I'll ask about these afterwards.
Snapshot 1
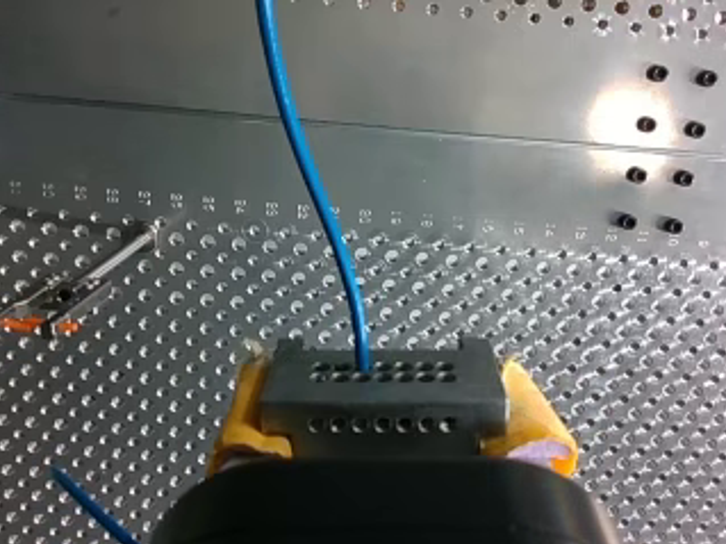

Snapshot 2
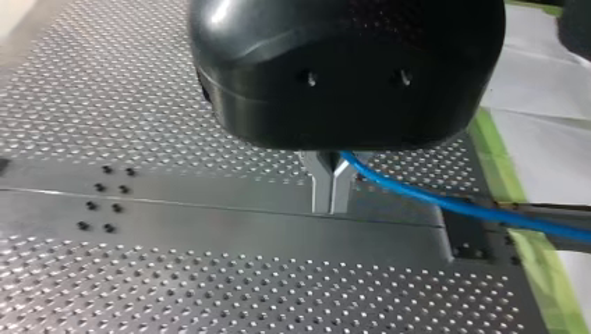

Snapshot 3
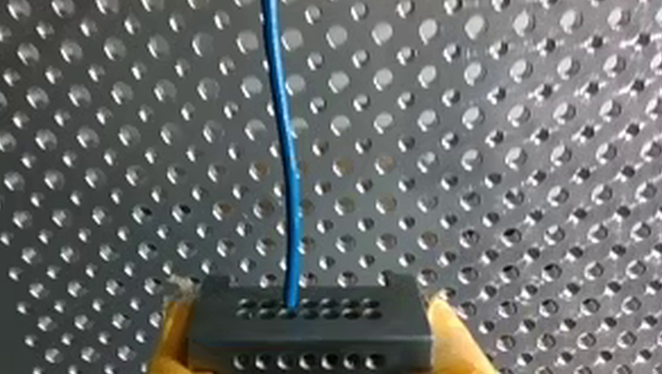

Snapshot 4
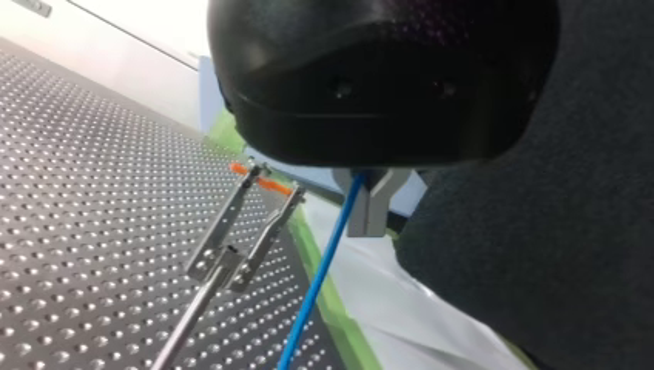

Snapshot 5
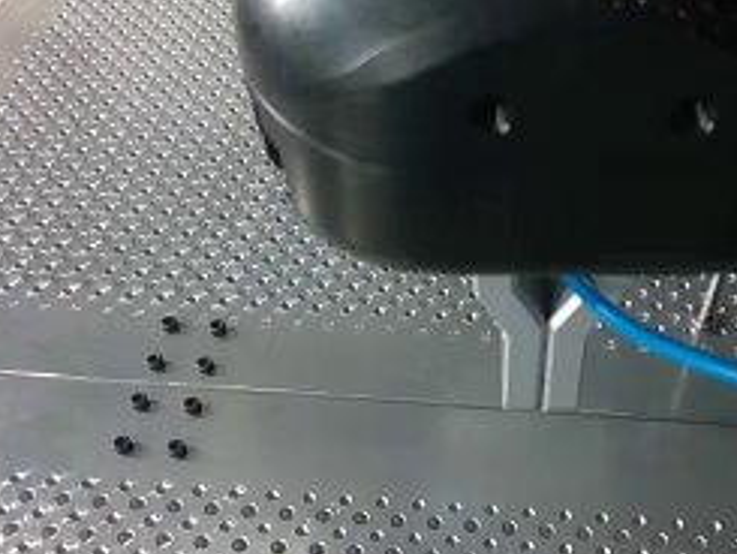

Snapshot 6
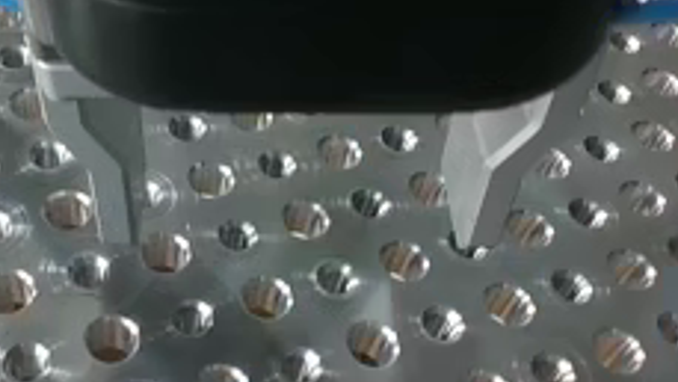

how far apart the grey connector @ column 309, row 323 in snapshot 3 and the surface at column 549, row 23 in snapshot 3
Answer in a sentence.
They're about 23.1 cm apart.

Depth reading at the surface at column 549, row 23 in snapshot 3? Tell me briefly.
Around 30.5 cm.

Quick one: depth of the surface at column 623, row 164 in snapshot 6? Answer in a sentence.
I'd estimate 20.2 cm.

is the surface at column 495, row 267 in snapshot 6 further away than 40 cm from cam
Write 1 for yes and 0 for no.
0

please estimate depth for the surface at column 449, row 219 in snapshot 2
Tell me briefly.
Roughly 56.4 cm from the viewpoint.

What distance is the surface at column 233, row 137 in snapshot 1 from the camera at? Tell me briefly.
42.6 cm from the camera.

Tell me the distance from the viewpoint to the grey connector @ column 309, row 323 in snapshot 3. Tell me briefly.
About 11.7 cm.

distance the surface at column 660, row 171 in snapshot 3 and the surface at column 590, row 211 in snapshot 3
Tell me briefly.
Straight line: 3.5 cm.

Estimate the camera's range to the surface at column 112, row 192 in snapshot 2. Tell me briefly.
Close to 53.9 cm.

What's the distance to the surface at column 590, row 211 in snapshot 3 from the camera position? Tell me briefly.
Looks like 33.2 cm.

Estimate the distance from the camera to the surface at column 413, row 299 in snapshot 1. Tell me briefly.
Approximately 45.6 cm.

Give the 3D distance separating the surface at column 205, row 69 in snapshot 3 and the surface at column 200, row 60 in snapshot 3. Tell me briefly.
Somewhere around 0.4 cm.

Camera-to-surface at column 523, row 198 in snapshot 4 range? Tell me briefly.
About 78.6 cm from the camera.

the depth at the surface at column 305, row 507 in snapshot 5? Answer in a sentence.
I'd estimate 49.3 cm.

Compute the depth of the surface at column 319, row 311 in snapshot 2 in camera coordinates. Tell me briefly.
46.4 cm, roughly.

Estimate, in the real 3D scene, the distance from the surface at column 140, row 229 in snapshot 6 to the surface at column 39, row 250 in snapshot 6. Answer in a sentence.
My estimate is 1.8 cm.

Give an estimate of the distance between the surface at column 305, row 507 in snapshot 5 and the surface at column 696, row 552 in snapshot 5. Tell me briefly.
Looks like 20.9 cm.

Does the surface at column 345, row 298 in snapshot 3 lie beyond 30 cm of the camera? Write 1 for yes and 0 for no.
0

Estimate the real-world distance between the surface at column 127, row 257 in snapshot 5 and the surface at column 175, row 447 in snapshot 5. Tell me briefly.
~16.5 cm

